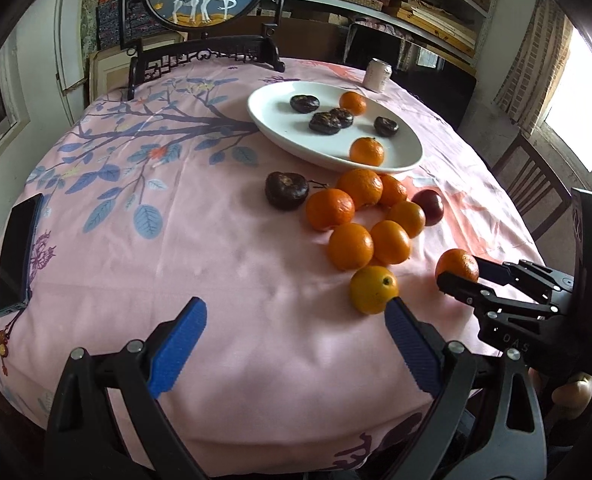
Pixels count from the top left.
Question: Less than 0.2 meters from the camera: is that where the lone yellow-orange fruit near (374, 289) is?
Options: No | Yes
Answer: Yes

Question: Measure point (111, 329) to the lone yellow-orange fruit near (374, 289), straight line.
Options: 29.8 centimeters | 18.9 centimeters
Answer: 18.9 centimeters

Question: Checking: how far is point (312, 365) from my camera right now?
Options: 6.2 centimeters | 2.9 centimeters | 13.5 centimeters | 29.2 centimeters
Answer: 13.5 centimeters

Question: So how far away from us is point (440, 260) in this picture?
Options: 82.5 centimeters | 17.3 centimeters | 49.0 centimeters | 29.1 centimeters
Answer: 17.3 centimeters

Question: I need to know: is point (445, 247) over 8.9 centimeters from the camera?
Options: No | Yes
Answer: Yes

